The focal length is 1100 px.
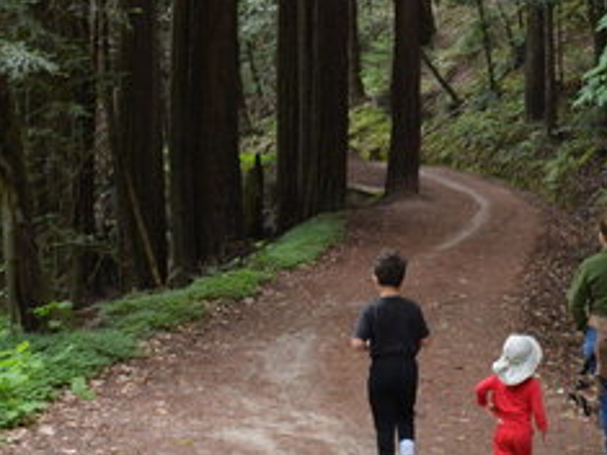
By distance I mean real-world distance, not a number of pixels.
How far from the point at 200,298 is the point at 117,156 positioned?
4.28 metres

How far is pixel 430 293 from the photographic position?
14.9 meters

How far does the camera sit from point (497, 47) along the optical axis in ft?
117

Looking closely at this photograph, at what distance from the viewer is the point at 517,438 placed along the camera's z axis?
22.0 ft

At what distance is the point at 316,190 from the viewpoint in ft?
66.9

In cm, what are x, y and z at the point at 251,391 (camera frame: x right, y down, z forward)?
(-46, 149, 1037)

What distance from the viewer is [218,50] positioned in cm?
1739

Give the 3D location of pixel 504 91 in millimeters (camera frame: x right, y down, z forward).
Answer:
(6003, -4036, 32376)

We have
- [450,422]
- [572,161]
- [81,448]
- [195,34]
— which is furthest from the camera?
[572,161]

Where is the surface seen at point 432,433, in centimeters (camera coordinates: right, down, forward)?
(107, 168, 927)

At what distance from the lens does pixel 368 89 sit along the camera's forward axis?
4078 cm

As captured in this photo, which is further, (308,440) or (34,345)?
(34,345)

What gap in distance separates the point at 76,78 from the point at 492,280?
726 cm

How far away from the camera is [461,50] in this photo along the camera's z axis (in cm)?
3774

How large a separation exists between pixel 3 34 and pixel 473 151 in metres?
20.2

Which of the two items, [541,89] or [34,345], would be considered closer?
[34,345]

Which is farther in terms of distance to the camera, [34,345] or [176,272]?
[176,272]

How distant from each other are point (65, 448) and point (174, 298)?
542cm

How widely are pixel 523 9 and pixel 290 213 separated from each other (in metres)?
11.2

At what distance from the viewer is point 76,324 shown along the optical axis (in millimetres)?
14420

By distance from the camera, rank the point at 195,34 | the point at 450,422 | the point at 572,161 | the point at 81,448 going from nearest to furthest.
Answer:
the point at 81,448, the point at 450,422, the point at 195,34, the point at 572,161

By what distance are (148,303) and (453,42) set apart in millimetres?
27969

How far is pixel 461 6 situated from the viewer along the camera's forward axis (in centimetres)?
4191
